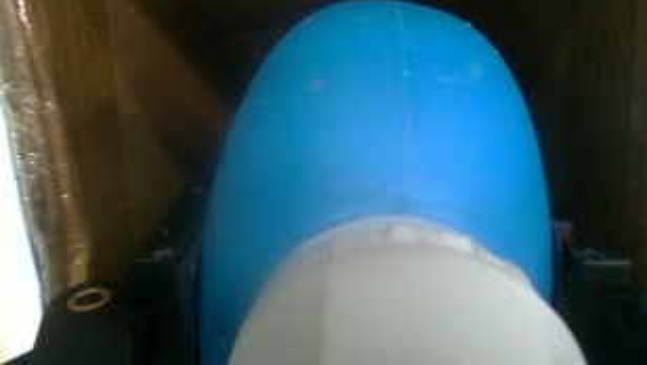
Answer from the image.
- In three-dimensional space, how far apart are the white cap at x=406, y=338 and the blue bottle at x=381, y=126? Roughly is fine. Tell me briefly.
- ~3 centimeters
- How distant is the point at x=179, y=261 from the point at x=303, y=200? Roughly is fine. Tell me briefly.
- Approximately 2 centimeters.
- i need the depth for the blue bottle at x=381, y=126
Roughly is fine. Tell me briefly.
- 7 centimeters from the camera.
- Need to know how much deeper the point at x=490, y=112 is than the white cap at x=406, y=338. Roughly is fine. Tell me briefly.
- Around 3 centimeters, I think.
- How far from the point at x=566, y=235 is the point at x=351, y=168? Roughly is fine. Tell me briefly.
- Best guess: 4 centimeters.
